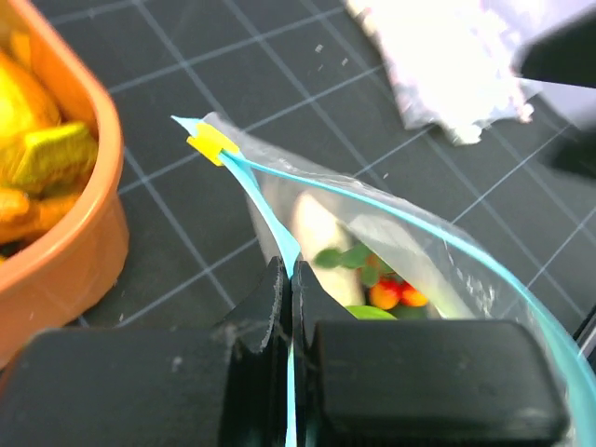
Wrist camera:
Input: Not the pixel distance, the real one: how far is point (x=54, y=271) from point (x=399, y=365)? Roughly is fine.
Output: about 0.19 meters
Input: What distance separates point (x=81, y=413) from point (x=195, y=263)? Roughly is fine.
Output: about 0.31 meters
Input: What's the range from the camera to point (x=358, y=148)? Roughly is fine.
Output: about 0.43 meters
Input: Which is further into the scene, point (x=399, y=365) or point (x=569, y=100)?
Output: point (x=569, y=100)
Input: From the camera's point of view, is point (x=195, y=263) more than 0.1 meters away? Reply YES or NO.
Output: YES
